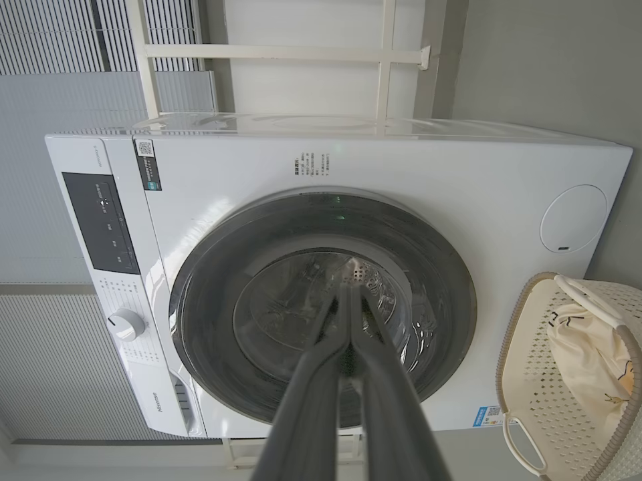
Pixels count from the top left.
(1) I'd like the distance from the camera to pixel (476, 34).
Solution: 91.6 centimeters.
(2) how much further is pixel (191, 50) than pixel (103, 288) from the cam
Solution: 55.1 centimeters.
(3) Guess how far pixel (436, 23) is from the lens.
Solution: 103.6 centimeters.
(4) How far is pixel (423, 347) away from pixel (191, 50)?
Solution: 111.7 centimeters.
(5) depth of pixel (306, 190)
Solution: 43.5 centimeters.
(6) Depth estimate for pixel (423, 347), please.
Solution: 51.9 centimeters.
